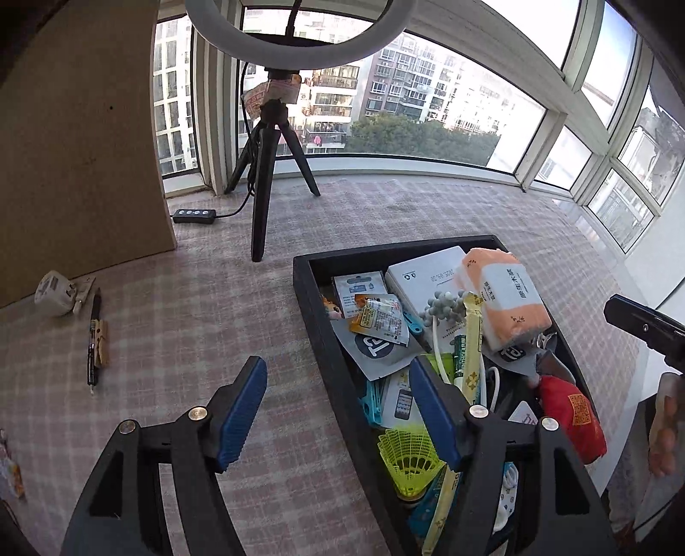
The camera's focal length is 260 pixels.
Pick the nearer of the yellow-green shuttlecock at (407, 453) and the black tripod at (266, 171).
yellow-green shuttlecock
From where this photo was taken, how far away is the black tray at (309, 300)? Answer in mm.
238
Let me know the depth of the spot at (220, 202). Answer in mm.
373
Roughly how far is the black tray at (309, 300) from the spot at (208, 116) in the actual scene? Answer in mm.
298
The spot at (419, 70) vs the orange tissue pack at (501, 295): how much deeper into the scene is the first? Answer in mm.
134
Measured from the camera, is the spot at (466, 205) farther than the spot at (460, 256)?
Yes
Along the viewing direction, how far away is the spot at (528, 239)? Answer in mm.
487
Which is nearest the camera out of the spot at (208, 116) and the spot at (469, 103)?
spot at (208, 116)
